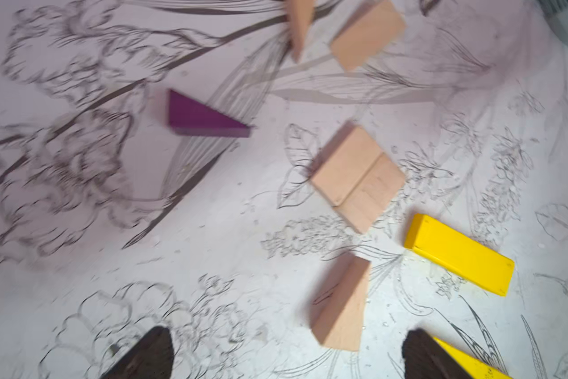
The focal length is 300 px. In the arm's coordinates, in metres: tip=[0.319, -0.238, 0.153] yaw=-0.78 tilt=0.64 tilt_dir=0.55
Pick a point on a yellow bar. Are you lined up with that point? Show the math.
Yellow bar: pixel (434, 241)
Where the gripper would land if lowered vertically: (259, 272)
Gap right in the image ~ 0.142 m
Gap up in the image ~ 0.021 m
Image right, in the arm's axes = (cos(yaw), sin(yaw)) = (cos(-0.78), sin(-0.78)) = (0.711, -0.703)
Image up, in the arm's axes = (-sin(yaw), cos(yaw)) = (0.703, 0.711)
Move = gap right * image right + gap up * image up = 0.142 * (0.711, -0.703) + 0.021 * (0.703, 0.711) = (0.116, -0.085) m
Goal = tip + move = (0.319, -0.238) + (0.116, -0.085) = (0.435, -0.323) m
Distance to move = sqrt(0.116**2 + (-0.085)**2) = 0.144 m
Lined up (within 0.02 m)? 0.144 >= 0.02, so no
